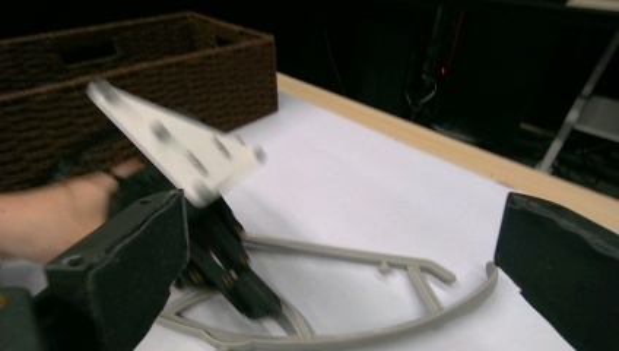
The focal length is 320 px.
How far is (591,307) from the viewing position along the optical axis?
0.07m

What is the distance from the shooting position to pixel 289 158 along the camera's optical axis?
429 millimetres

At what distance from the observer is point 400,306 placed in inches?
10.28

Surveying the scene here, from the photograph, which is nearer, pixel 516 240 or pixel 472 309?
pixel 516 240

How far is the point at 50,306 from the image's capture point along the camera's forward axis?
54mm

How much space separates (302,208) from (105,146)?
0.780 feet

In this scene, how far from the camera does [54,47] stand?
1.602 ft

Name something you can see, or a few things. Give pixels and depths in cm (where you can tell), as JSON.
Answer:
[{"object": "basket", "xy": [145, 66], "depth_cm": 35.7}, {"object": "hanger", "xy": [351, 253]}]

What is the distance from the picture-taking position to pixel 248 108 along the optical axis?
0.49 metres

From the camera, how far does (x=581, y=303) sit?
68 mm

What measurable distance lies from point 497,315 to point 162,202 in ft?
0.91

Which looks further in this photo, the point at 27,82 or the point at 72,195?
the point at 27,82

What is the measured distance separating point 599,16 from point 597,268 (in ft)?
3.49

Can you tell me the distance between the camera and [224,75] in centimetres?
43.6

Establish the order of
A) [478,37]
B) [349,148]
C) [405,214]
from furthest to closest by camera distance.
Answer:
[478,37] → [349,148] → [405,214]

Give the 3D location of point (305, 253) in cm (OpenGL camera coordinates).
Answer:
(-0.2, -7.4, -30.4)

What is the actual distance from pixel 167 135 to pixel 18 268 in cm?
25.5

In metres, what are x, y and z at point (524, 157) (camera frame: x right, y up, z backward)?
(1.184, 0.106, -1.718)
